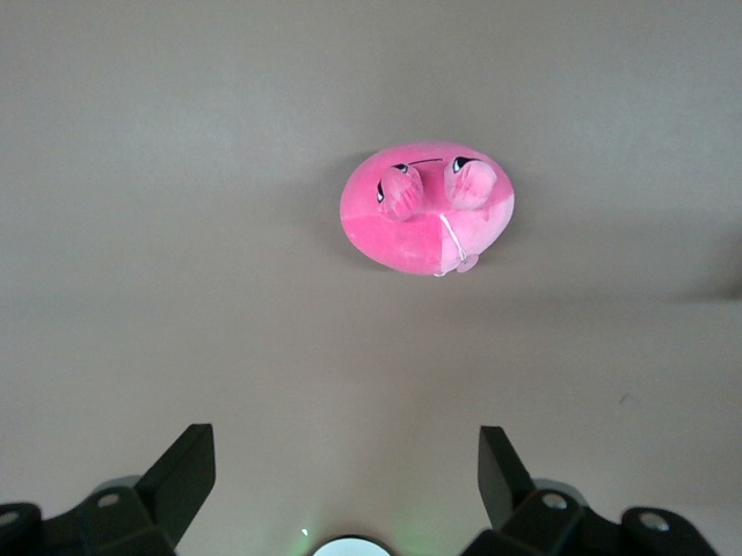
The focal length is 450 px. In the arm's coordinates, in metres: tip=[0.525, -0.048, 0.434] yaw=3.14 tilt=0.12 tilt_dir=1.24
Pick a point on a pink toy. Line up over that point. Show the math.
Pink toy: pixel (423, 205)
Where the gripper would land: (379, 262)
Error right in the image ≈ 0.048 m
Error up in the image ≈ 0.079 m
Image right, in the arm's axes = (cos(yaw), sin(yaw)) = (cos(3.14), sin(3.14)) = (-1.000, 0.002)
Image up, in the arm's axes = (-sin(yaw), cos(yaw)) = (-0.002, -1.000)
Move = error right × image right + error up × image up = 0.048 × (-1.000, 0.002) + 0.079 × (-0.002, -1.000) = (-0.048, -0.079) m
New position = tip + move = (0.525, -0.048) + (-0.048, -0.079) = (0.477, -0.127) m
Distance to move = √((-0.048)² + (-0.079)²) = 0.092 m
Lined up before the move (within 0.02 m)? 0.092 ≥ 0.02, so no
